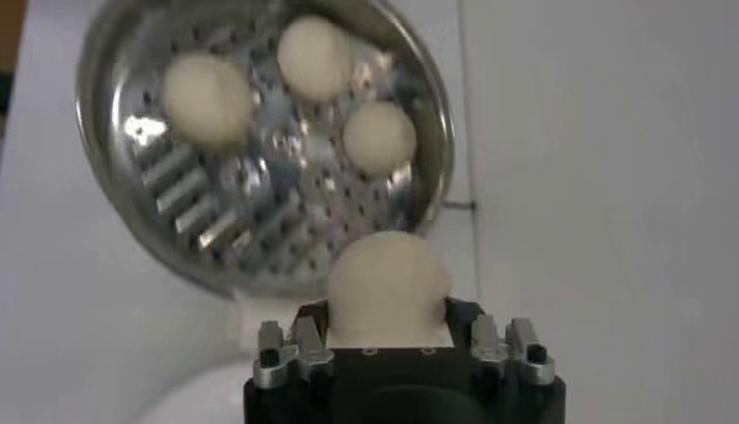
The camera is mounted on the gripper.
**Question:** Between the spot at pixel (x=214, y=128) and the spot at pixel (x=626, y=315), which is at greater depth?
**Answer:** The spot at pixel (x=626, y=315)

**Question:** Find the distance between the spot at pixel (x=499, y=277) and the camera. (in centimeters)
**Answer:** 57.5 centimeters

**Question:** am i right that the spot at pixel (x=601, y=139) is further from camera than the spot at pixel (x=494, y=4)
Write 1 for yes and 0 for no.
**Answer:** 0

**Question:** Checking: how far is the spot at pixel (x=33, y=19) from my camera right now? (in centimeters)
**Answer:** 46.8 centimeters

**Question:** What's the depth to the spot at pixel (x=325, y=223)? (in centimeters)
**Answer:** 39.2 centimeters

